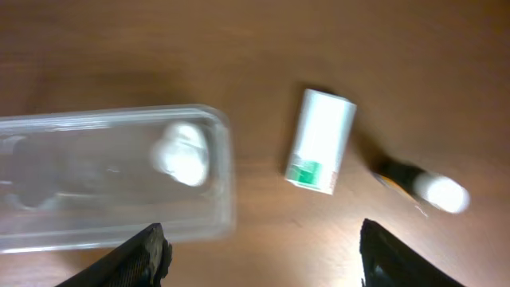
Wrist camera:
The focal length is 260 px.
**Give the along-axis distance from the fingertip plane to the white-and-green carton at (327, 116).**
24.2 centimetres

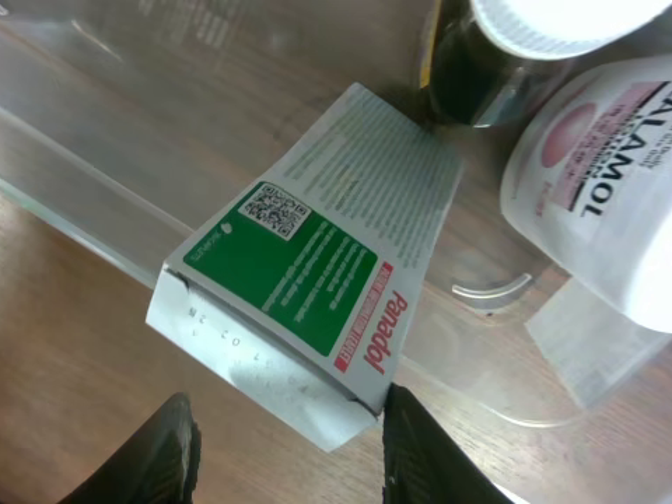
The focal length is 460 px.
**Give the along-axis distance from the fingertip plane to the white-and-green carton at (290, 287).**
1.3 centimetres

